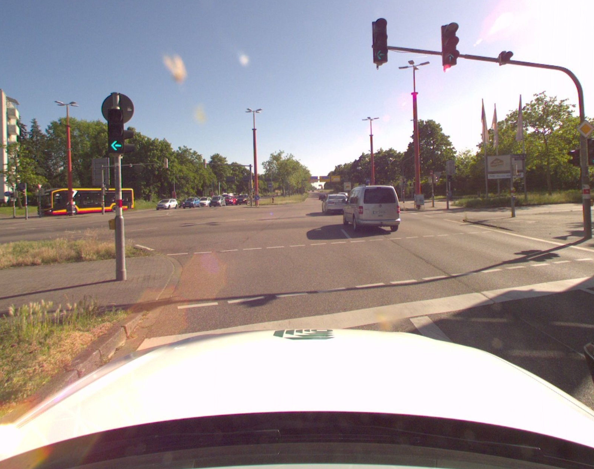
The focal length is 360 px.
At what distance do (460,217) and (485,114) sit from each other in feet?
62.8

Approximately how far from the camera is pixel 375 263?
809 cm

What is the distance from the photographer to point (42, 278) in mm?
7449

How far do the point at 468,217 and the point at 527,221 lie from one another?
3.18 m

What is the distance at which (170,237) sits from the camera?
1380 cm

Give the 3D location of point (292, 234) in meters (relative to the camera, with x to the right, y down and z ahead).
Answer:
(-0.13, -0.05, 14.01)

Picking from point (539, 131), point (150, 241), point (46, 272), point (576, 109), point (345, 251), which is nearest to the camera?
point (46, 272)

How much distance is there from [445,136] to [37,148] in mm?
84617

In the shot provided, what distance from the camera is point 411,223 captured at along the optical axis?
1722 centimetres

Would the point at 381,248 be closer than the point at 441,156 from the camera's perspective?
Yes

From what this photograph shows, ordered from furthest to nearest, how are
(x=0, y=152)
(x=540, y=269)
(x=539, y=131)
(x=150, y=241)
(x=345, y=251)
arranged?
(x=0, y=152)
(x=539, y=131)
(x=150, y=241)
(x=345, y=251)
(x=540, y=269)

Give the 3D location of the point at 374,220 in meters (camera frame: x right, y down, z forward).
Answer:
(2.92, -0.54, 13.51)

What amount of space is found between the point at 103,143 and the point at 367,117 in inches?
2209

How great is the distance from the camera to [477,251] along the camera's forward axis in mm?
9256

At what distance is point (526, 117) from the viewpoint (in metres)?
36.6

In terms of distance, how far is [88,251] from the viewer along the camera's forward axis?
383 inches

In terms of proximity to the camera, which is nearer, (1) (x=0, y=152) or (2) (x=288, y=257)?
(2) (x=288, y=257)

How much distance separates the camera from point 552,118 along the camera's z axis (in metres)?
36.0

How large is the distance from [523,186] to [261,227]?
6725 centimetres

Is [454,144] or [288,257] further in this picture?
[454,144]

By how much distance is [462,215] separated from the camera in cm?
2176

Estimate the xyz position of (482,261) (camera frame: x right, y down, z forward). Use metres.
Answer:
(4.10, 0.56, 8.09)

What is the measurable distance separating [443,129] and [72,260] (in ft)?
225
